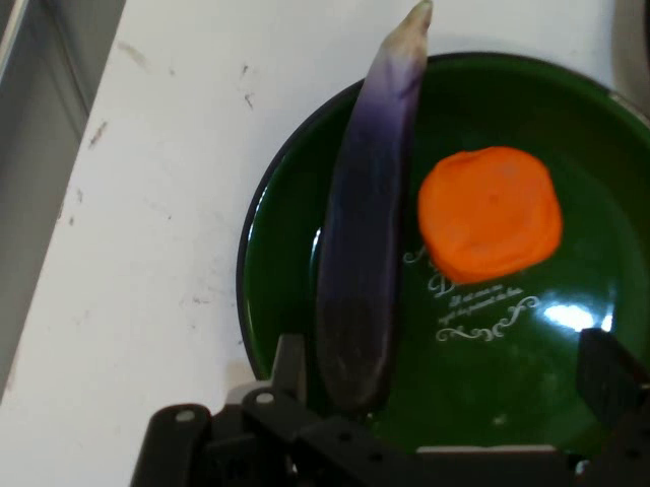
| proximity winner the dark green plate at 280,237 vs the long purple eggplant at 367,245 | The long purple eggplant. |
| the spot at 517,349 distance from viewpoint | 31 centimeters. |
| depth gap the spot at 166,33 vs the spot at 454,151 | 5 centimeters. |
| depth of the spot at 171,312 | 35 centimeters. |
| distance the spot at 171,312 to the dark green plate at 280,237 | 8 centimeters. |
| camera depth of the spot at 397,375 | 32 centimeters. |
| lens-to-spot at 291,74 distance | 36 centimeters. |
